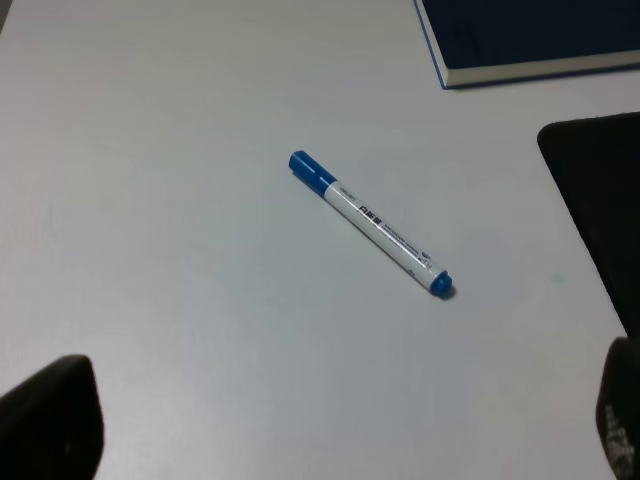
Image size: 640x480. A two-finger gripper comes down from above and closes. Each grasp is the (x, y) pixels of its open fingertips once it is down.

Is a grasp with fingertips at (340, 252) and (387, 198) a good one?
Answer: Yes

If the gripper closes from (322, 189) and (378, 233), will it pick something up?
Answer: No

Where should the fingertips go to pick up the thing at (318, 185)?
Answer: [[346, 239], [384, 208]]

